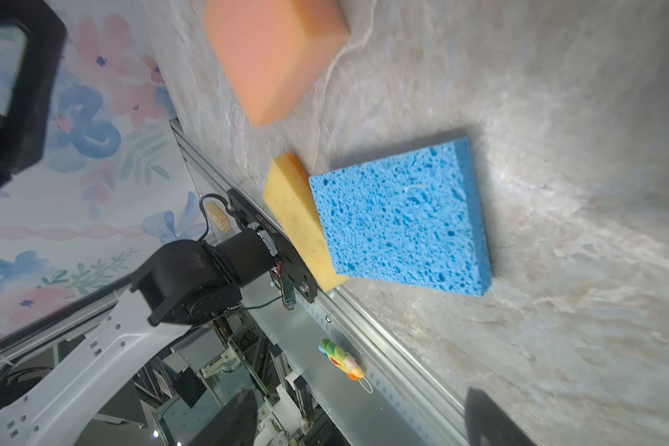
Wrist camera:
**Question:** In the camera's view, should the gripper head left or right to get from the blue sponge at column 399, row 207 to the yellow sponge at column 289, row 200?
**Answer:** left

**Question:** After rotating the photo 90 degrees counterclockwise, is the yellow sponge at column 289, row 200 higher or lower than the blue sponge at column 399, row 207?
**Answer:** lower

